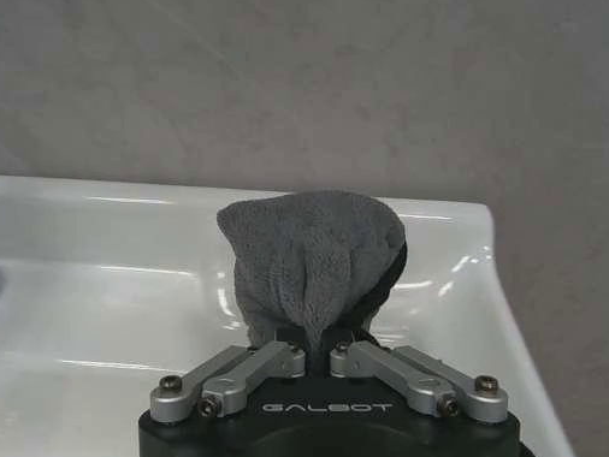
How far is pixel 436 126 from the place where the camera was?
13.56 inches

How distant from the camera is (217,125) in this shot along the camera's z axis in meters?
0.338

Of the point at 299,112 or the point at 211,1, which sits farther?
the point at 299,112

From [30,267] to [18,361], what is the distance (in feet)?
0.288

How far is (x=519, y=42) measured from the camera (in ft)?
1.010

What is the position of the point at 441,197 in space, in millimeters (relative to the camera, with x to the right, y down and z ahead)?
(111, -25, 385)

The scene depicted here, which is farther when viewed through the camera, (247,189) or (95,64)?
(247,189)

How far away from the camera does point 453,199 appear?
38.7 cm

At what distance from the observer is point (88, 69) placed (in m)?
0.310

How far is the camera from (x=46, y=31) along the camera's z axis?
294 millimetres

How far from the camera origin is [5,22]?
0.951ft

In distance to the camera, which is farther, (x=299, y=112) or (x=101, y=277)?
(x=101, y=277)

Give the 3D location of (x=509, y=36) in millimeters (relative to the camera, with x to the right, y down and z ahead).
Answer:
(132, -124, 305)

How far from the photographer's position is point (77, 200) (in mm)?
352

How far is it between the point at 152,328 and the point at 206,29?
0.216 metres

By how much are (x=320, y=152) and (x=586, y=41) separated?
18.9 cm

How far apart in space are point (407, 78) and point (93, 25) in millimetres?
209
